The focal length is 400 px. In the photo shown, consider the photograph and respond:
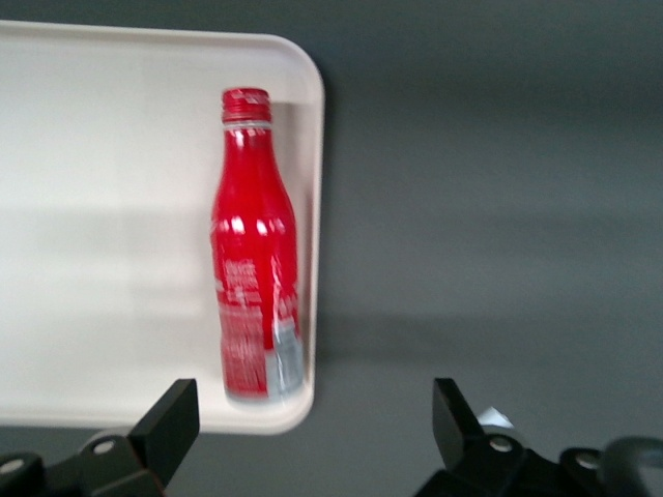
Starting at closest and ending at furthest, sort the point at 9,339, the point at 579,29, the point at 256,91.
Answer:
the point at 256,91 → the point at 579,29 → the point at 9,339

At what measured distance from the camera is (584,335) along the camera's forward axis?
294 millimetres

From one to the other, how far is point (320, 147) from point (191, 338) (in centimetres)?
16.4

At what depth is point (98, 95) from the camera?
0.840 ft

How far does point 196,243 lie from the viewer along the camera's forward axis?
276mm

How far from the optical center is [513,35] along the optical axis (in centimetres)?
25.3

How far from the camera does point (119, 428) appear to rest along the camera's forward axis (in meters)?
0.298

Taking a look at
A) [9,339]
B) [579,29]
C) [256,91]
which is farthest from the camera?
[9,339]

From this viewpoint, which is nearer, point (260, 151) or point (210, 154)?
point (260, 151)

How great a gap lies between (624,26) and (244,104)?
0.804ft

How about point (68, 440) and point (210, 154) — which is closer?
point (210, 154)

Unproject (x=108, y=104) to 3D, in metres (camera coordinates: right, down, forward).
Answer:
(-0.148, -0.094, 0.257)

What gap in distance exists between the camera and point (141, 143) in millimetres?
263

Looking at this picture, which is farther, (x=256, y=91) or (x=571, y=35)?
(x=571, y=35)

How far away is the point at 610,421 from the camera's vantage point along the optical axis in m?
0.309

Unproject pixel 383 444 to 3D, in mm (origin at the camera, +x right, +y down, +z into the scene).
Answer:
(37, 153, 311)

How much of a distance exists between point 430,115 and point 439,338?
157mm

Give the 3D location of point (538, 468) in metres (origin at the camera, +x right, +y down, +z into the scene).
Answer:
(0.048, 0.052, 0.093)

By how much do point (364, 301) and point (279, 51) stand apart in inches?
6.96

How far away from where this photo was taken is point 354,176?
0.886ft

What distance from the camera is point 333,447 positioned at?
1.021 feet

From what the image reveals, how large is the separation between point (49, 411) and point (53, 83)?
9.30 inches

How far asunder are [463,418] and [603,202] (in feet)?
0.779
